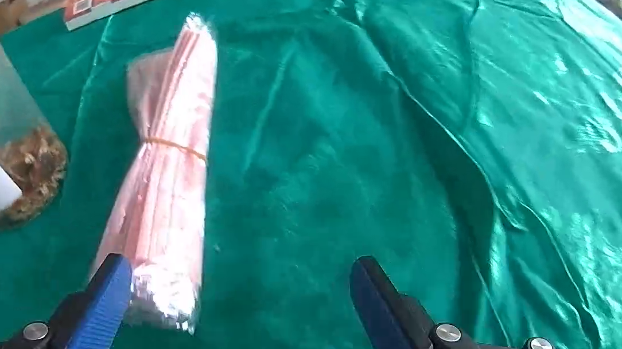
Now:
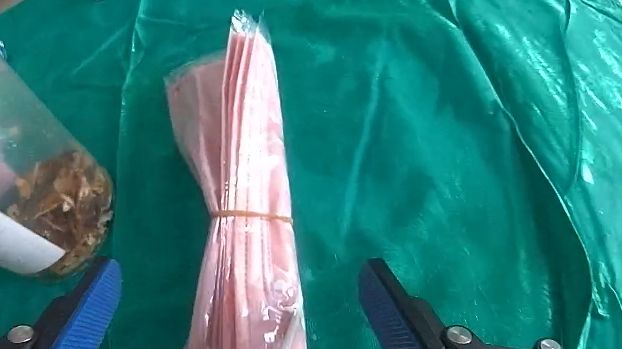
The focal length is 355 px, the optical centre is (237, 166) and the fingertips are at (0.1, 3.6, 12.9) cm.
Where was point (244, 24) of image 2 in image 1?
[195, 22]
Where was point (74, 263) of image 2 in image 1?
[30, 210]
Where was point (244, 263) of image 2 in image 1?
[159, 174]
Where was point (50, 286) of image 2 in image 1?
[8, 233]
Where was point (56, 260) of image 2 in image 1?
[13, 201]
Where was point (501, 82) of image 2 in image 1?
[395, 60]
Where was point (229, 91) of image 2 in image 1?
[173, 65]
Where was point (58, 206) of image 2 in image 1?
[22, 160]
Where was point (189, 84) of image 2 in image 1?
[145, 65]
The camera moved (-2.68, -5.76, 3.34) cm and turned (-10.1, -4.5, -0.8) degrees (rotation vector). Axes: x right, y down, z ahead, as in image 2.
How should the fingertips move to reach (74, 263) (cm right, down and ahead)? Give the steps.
Match in image 1: (30, 210)
Lens distortion: large, but it has little effect on this depth
Without the rotation = (30, 210) rotated by (10.1, 4.5, 0.8) degrees = (67, 144)
Disparity in y = 144 - 263 = -119 px
Pixels from centre = 144 - 166 = -22 px
Depth = (focal length × move down - pixels from centre × move ahead) / disparity = (355 × (-5.76) - (-22) × 3.34) / (-119) = (-2044.8 - (-73.48)) / (-119) = -1971.32 / (-119) = 16.6 cm
Right of the camera ≈ -8.5 cm
Down from the camera ≈ 5.1 cm
Offset = (right, down, depth) - fingertips = (-8.5, 5.1, 16.6) - (0.1, 3.6, 12.9) = (-8.6, 1.5, 3.7) cm
Between the fingers? no
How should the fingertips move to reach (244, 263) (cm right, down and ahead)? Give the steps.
Match in image 1: (159, 174)
Lens distortion: small
Without the rotation = (159, 174) rotated by (10.1, 4.5, 0.8) degrees = (187, 110)
Disparity in y = 110 - 263 = -153 px
Pixels from centre = 110 - 166 = -56 px
Depth = (focal length × move down - pixels from centre × move ahead) / disparity = (355 × (-5.76) - (-56) × 3.34) / (-153) = (-2044.8 - (-187.04)) / (-153) = -1857.76 / (-153) = 12.1 cm
Right of the camera = (x - centre x) × depth / focal length = (244 - 237) × 12.1 / 355 = 0.2 cm
Down from the camera = (y - centre y) × depth / focal length = (263 - 166) × 12.1 / 355 = 3.3 cm
Offset = (right, down, depth) - fingertips = (0.2, 3.3, 12.1) - (0.1, 3.6, 12.9) = (0.1, -0.3, -0.8) cm
Between the fingers? yes
